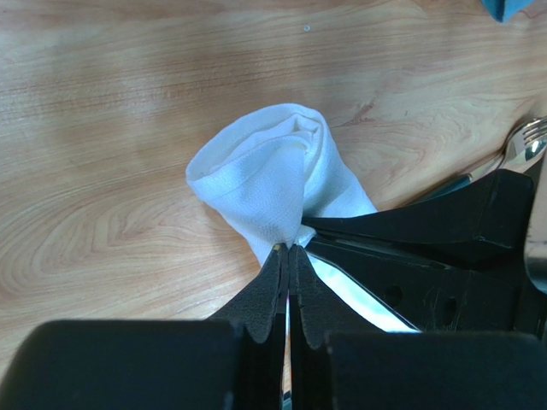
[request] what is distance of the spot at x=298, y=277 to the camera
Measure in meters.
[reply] 0.108 m
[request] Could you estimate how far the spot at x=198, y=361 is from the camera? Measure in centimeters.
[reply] 3.1 cm
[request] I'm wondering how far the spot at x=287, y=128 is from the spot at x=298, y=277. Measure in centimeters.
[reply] 7.5 cm
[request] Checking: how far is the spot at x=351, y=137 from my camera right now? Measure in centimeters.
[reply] 21.4 cm
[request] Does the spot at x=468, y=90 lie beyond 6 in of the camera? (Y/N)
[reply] Y
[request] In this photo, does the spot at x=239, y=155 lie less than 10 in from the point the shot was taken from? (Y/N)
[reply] Y
